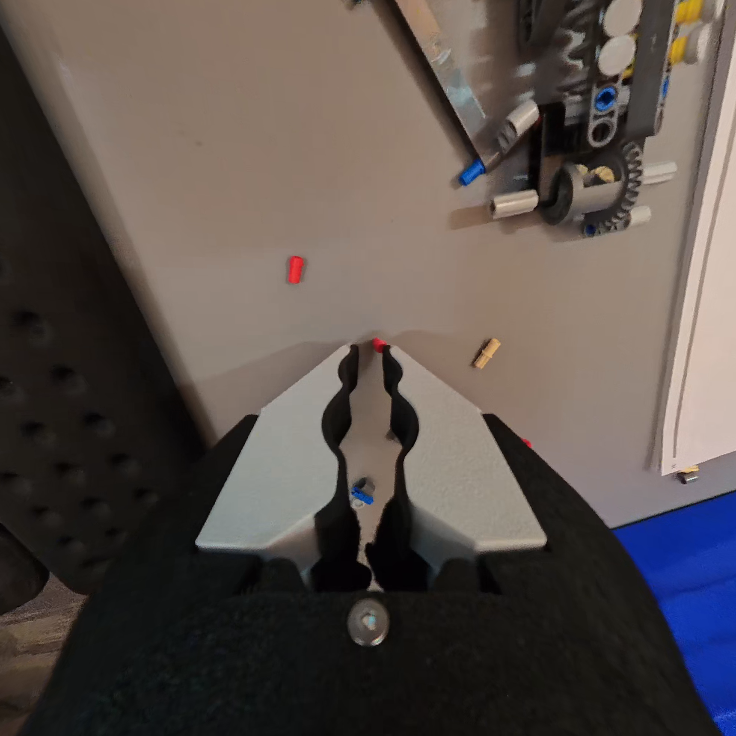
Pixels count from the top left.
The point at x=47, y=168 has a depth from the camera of 11.6 cm.
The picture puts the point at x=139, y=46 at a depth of 11.4 cm.
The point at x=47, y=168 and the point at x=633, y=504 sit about 34.8 cm from each other.
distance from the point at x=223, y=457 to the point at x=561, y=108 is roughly 14.8 cm
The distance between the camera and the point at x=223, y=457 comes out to 8.2 cm.
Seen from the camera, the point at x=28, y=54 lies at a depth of 11.3 cm.
